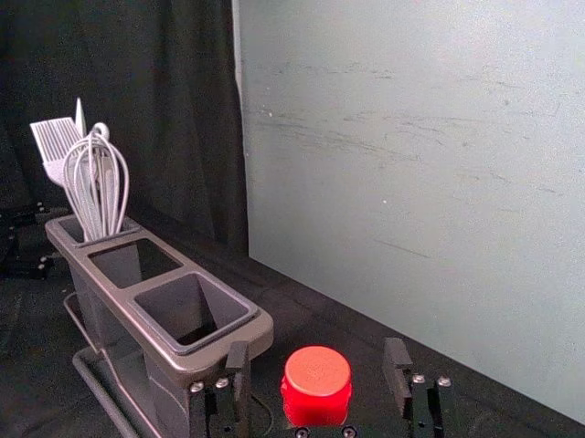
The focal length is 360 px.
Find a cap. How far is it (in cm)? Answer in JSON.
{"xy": [316, 381], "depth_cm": 15.3}
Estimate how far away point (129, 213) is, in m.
0.743
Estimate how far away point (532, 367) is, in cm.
63.4
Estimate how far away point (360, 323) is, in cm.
44.1
